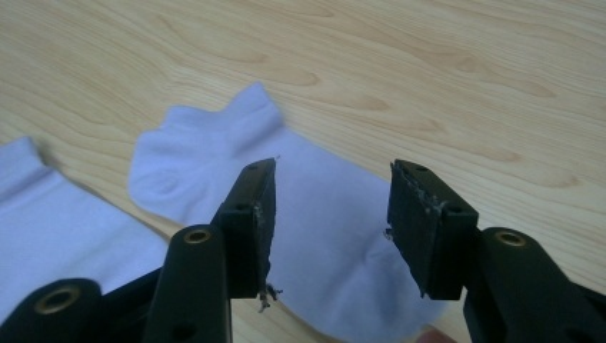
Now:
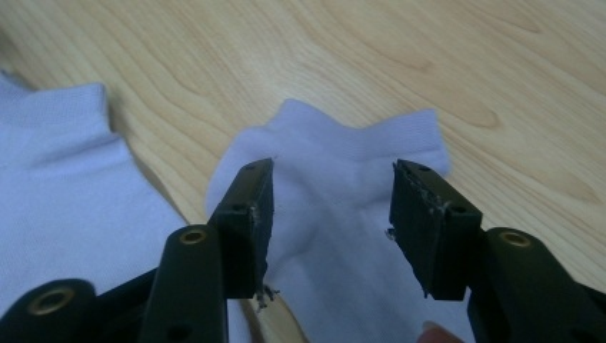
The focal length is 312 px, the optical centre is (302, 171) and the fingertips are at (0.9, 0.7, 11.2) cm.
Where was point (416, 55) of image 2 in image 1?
[254, 53]
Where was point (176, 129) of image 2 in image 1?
[95, 152]
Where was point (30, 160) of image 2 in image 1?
out of view
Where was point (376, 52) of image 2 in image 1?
[226, 59]
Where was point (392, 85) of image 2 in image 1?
[241, 77]
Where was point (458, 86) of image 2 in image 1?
[286, 64]
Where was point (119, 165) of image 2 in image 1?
[58, 186]
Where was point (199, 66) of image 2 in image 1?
[101, 105]
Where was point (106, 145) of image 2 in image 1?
[44, 176]
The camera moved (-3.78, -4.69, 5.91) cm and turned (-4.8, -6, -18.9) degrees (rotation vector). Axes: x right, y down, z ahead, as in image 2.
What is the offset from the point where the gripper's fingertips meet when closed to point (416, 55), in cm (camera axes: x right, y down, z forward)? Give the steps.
In image 1: (254, 53)
Lens distortion: small
Corrected for the turn = (254, 53) rotated by (4.8, 6, 18.9) degrees = (332, 19)
Parallax in x = 332 - 416 = -84 px
Pixels from centre = 332 - 302 = 30 px
Depth = (focal length * move right - pixels from centre * move ahead) / parallax = (312 * (-3.78) - 30 * 5.91) / (-84) = (-1179.36 - 177.3) / (-84) = -1356.66 / (-84) = 16.2 cm
Right of the camera = (x - centre x) * depth / focal length = (416 - 302) * 16.2 / 312 = 5.9 cm
Down from the camera = (y - centre y) * depth / focal length = (55 - 171) * 16.2 / 312 = -6.0 cm
Offset = (right, down, depth) - fingertips = (5.9, -6.0, 16.2) - (0.9, 0.7, 11.2) = (5.0, -6.7, 5.0) cm
Between the fingers? no
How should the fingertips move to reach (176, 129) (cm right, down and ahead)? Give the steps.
In image 1: (95, 152)
Lens distortion: small
Corrected for the turn = (95, 152) rotated by (4.8, 6, 18.9) degrees = (156, 70)
Parallax in y = 70 - 129 = -59 px
Pixels from centre = 70 - 171 = -101 px
Depth = (focal length * move down - pixels from centre * move ahead) / parallax = (312 * (-4.69) - (-101) * 5.91) / (-59) = (-1463.28 - (-596.91)) / (-59) = -866.37 / (-59) = 14.7 cm
Right of the camera = (x - centre x) * depth / focal length = (176 - 302) * 14.7 / 312 = -5.9 cm
Down from the camera = (y - centre y) * depth / focal length = (129 - 171) * 14.7 / 312 = -2.0 cm
Offset = (right, down, depth) - fingertips = (-5.9, -2.0, 14.7) - (0.9, 0.7, 11.2) = (-6.8, -2.7, 3.5) cm
Between the fingers? no
